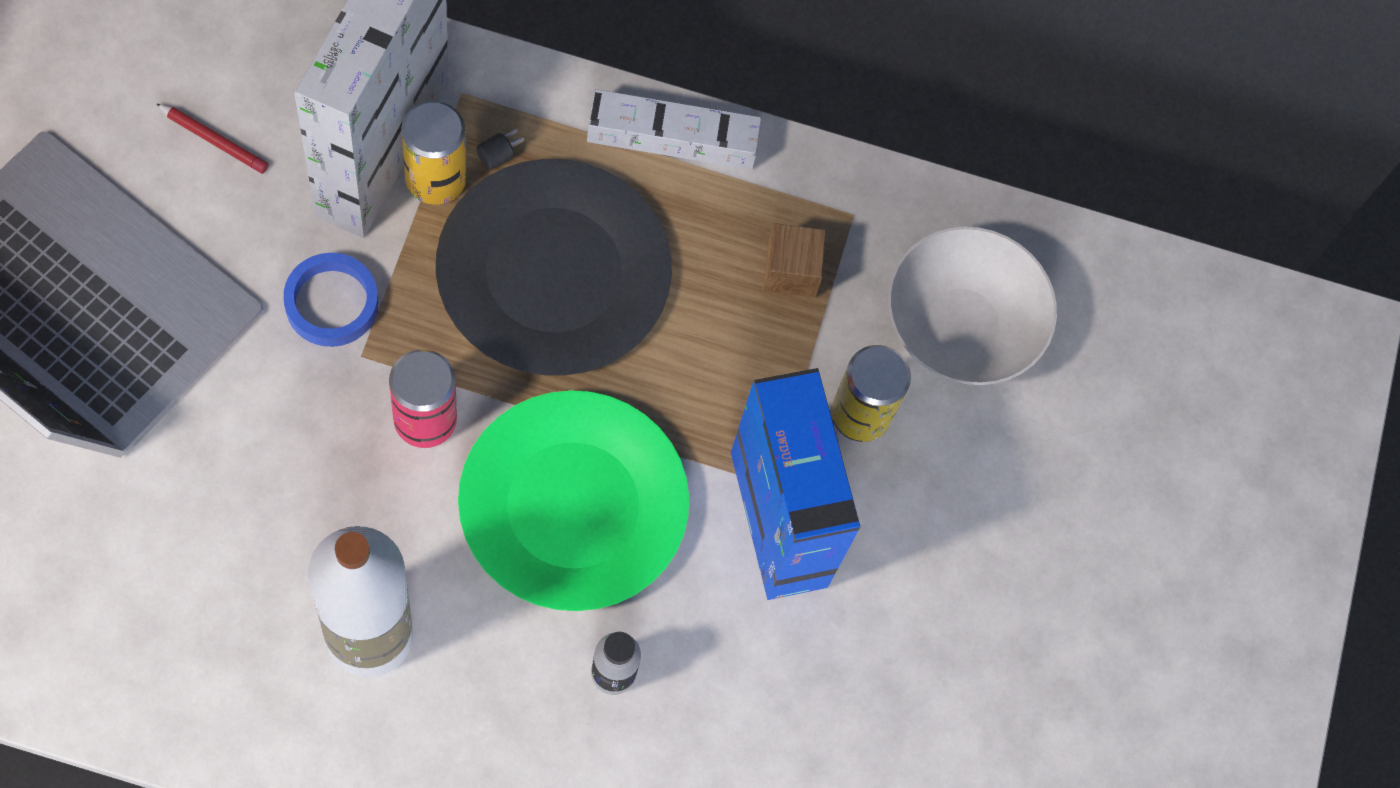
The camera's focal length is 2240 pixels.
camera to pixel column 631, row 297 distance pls 8 feet.
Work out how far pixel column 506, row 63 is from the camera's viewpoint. 8 feet.
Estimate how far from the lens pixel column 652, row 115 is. 8 feet.
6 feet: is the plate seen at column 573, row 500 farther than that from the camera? Yes.
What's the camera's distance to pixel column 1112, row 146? 10 feet.
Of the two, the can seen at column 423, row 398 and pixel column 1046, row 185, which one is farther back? Pixel column 1046, row 185.
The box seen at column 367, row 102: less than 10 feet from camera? Yes.
